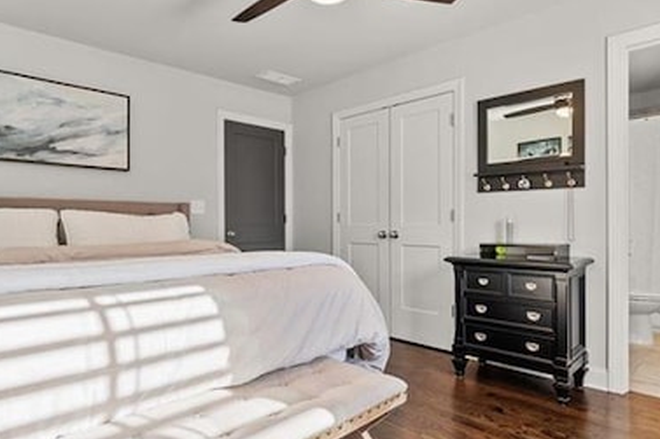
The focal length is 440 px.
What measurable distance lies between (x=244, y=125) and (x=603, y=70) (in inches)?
119

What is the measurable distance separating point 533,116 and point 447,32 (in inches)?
35.0

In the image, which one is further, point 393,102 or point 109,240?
point 393,102

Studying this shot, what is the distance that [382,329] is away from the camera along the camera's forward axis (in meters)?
2.24

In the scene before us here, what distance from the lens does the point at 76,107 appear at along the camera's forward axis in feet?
10.8

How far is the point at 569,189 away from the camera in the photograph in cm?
283

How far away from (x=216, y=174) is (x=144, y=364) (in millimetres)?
2893

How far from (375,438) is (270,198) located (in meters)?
2.94

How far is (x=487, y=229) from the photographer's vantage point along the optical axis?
322 centimetres

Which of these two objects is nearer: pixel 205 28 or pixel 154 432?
pixel 154 432

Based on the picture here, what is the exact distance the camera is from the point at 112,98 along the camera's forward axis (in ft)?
11.4

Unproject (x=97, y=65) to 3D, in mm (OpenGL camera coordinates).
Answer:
(-1809, 1193, -3427)

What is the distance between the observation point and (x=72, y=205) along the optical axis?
10.5 feet

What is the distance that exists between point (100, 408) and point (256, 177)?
3.31 m

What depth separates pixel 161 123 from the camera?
380cm

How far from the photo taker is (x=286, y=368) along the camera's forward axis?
72.3 inches

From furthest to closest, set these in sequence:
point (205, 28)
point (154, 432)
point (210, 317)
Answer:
1. point (205, 28)
2. point (210, 317)
3. point (154, 432)

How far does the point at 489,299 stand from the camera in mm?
2801

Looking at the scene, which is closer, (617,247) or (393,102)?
(617,247)

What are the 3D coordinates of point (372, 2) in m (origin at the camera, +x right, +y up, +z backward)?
(0.26, 1.36, -2.80)

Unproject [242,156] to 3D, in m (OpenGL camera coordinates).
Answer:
(-0.87, 0.62, -4.36)

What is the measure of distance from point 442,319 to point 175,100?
2.93 m

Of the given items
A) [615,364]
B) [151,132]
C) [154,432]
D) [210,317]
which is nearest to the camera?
[154,432]
